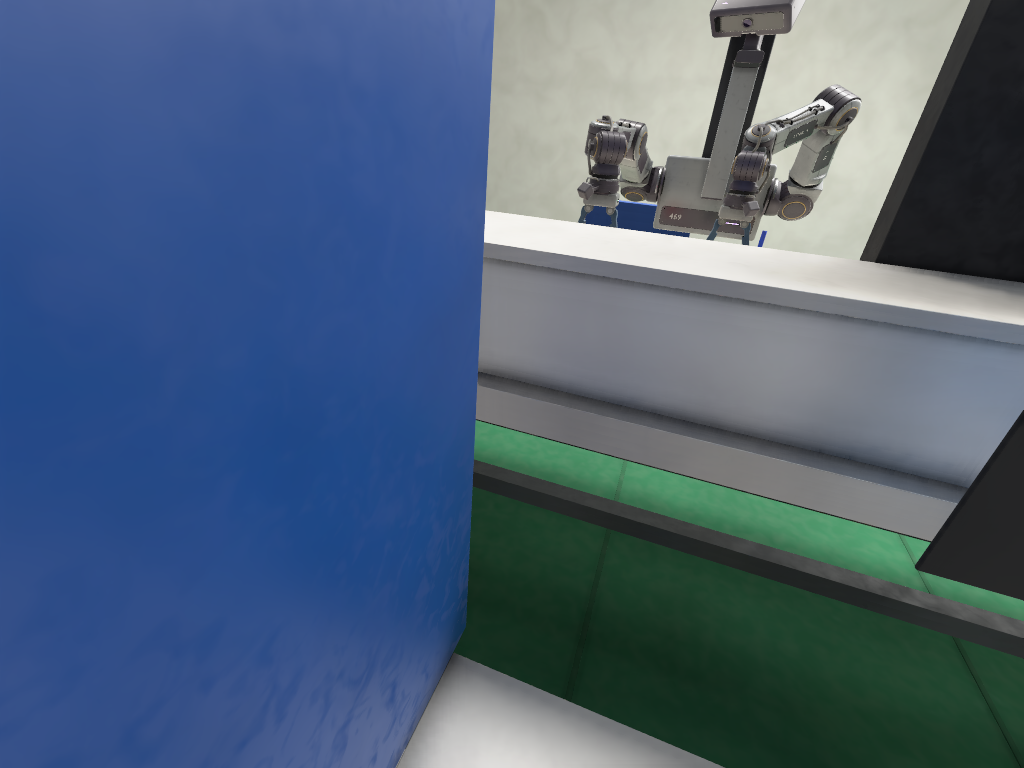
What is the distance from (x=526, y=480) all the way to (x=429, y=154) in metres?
1.22

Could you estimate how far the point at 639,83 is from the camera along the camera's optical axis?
4862mm

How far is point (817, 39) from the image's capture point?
4.25 meters

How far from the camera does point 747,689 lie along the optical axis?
1150 millimetres

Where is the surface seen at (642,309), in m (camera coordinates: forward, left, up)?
(0.591, -0.167, 0.096)

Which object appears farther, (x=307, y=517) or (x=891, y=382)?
(x=891, y=382)

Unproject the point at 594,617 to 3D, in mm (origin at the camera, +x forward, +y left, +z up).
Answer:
(1293, -231, -655)

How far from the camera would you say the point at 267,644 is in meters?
0.25

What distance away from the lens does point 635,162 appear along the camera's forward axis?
1.25m

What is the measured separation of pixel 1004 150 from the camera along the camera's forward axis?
606mm

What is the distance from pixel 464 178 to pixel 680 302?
1.111 ft

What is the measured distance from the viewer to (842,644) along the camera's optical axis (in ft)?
4.19

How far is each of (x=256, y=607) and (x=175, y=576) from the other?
0.202 ft

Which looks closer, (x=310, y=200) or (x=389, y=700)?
(x=310, y=200)

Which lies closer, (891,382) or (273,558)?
(273,558)

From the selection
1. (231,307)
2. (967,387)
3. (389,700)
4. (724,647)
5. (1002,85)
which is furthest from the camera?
(724,647)

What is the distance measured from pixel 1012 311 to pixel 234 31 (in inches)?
28.78

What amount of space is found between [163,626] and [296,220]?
0.18m

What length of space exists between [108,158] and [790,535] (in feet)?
6.43

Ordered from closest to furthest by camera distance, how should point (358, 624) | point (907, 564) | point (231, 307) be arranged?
point (231, 307) < point (358, 624) < point (907, 564)

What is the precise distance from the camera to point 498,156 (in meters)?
5.66

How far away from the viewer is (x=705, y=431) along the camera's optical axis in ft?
2.02

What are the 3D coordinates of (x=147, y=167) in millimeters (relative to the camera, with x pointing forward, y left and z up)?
(143, 113, 67)
